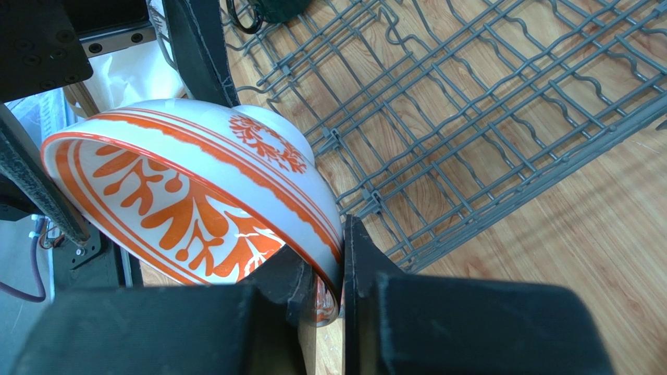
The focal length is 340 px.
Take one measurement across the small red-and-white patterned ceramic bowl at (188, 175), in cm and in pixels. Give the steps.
True size ≈ 9.6 cm
Edges: (44, 141), (342, 232)
Size in the image = √((342 − 44)² + (232 − 141)²) = 312 px
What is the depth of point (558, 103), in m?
0.281
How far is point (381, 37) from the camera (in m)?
0.367
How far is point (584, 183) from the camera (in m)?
0.264
